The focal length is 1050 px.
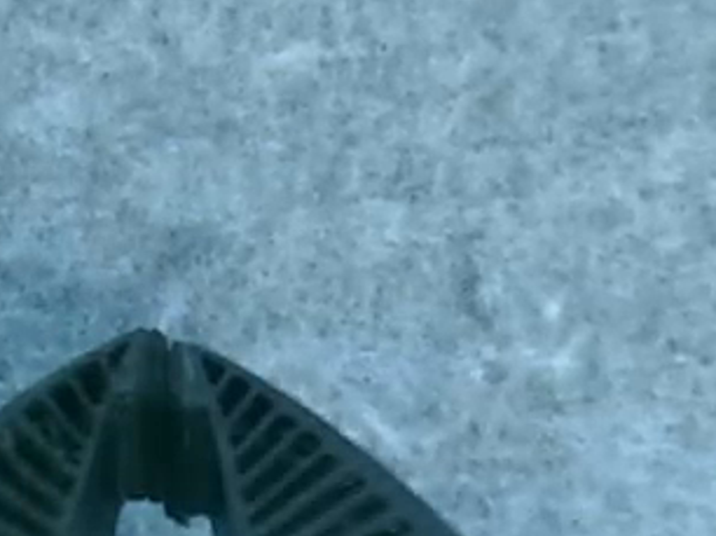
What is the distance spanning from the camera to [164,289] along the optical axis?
141 mm

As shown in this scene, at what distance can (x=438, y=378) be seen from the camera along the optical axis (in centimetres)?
14.0

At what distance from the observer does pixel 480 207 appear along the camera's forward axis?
143 mm

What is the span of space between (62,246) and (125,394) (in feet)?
0.121

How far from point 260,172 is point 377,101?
0.019 m

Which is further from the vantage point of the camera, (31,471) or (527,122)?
(527,122)

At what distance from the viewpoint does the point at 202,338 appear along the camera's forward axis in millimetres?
140

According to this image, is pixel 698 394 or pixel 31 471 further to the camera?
pixel 698 394

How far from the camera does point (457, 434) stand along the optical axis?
0.140 metres

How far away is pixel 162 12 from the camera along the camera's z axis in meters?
0.144

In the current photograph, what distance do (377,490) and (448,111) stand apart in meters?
0.060

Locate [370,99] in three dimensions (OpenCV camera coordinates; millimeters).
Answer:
(2, -23, 143)

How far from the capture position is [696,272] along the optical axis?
142 mm

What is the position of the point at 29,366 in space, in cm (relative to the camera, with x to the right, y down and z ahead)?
(-4.4, 1.3, 14.0)

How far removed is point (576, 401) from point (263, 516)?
56 millimetres

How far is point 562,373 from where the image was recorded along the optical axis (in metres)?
0.141

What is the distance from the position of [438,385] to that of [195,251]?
0.119 ft

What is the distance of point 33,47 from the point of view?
14.4 cm

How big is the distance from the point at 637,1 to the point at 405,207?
42 mm

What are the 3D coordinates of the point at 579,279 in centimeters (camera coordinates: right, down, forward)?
(2.8, 0.1, 14.2)
